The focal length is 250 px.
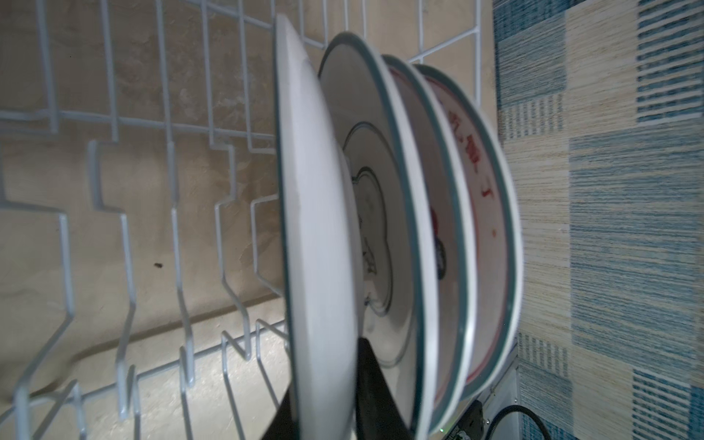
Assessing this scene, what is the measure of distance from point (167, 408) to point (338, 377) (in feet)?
0.639

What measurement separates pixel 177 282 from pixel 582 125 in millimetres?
667

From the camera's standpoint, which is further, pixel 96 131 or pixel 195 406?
pixel 195 406

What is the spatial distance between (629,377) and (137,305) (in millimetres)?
780

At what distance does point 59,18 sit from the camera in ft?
0.475

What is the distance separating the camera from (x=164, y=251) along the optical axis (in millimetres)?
178

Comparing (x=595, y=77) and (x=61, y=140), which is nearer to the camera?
(x=61, y=140)

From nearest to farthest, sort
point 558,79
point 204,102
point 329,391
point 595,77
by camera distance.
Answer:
1. point 329,391
2. point 204,102
3. point 595,77
4. point 558,79

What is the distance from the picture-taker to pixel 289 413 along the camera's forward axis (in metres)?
0.062

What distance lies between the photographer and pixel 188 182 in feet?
0.608

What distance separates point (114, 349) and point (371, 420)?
0.616 feet

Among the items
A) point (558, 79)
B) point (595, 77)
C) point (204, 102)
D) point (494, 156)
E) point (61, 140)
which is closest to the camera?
point (494, 156)

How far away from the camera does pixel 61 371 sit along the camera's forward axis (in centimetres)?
14.9

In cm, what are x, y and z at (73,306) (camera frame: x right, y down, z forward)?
(-16.3, 5.4, 15.1)

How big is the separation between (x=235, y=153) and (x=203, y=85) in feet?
0.167

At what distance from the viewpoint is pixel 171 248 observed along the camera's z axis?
0.592 ft

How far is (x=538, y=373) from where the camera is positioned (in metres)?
0.585

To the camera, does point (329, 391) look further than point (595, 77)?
No

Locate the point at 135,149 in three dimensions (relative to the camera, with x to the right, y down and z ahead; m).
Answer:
(-0.137, -0.040, 0.167)

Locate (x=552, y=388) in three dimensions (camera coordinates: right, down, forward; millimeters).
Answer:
(497, 381, 569)

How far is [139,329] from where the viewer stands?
170 millimetres

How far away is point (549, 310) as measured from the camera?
545 millimetres

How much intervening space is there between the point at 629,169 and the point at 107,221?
0.702 metres
